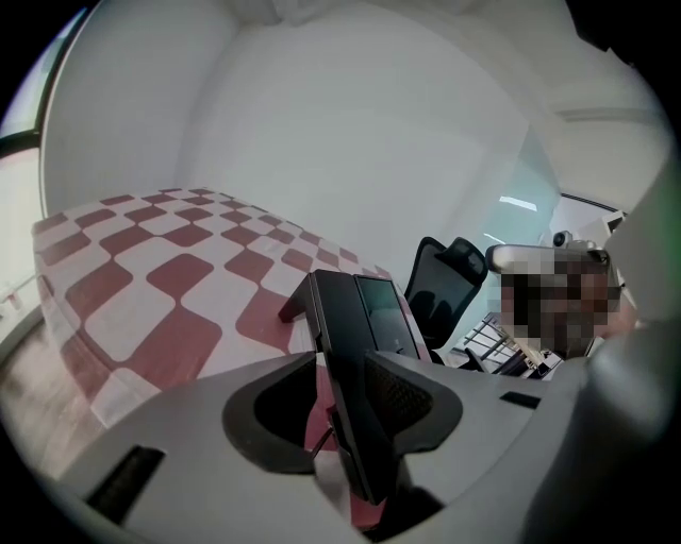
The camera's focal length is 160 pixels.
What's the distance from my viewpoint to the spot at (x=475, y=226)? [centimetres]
101.2
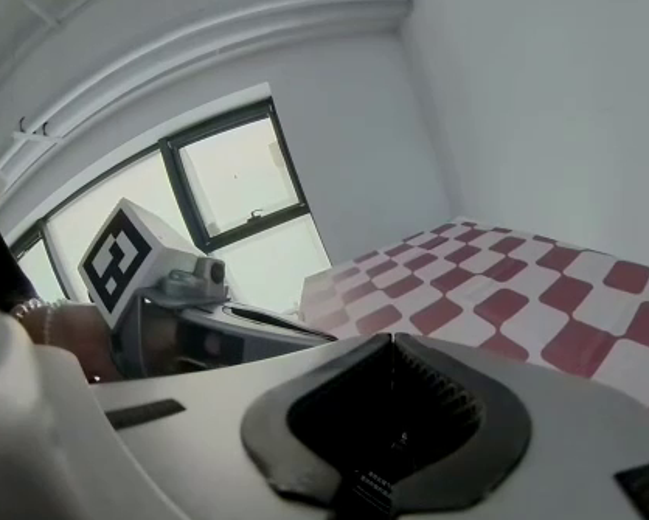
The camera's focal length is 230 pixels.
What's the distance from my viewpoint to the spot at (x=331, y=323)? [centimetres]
49.5
